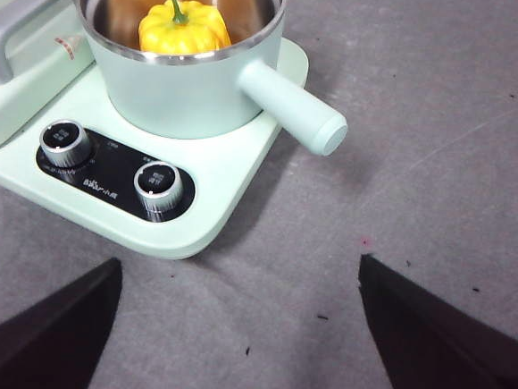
**Question:** Where along the depth axis is the yellow pumpkin, counting from the camera?
A: 20.3 cm
B: 33.6 cm
**Answer:** B

**Question:** What is the two-direction offset between the gripper axis and the yellow pumpkin?
A: right: 4.7 cm and up: 6.3 cm
B: left: 4.7 cm and down: 6.3 cm
C: left: 4.7 cm and up: 6.3 cm
D: right: 4.7 cm and down: 6.3 cm
**Answer:** C

**Question:** How do I reposition the tool tip sideways and up or down so it's aimed at the small steamer?
A: right: 3.6 cm and down: 2.7 cm
B: right: 3.6 cm and up: 2.7 cm
C: left: 3.6 cm and up: 2.7 cm
D: left: 3.6 cm and down: 2.7 cm
**Answer:** C

**Question:** How far from the camera would you say the small steamer is?
A: 12.9 cm
B: 28.2 cm
**Answer:** B

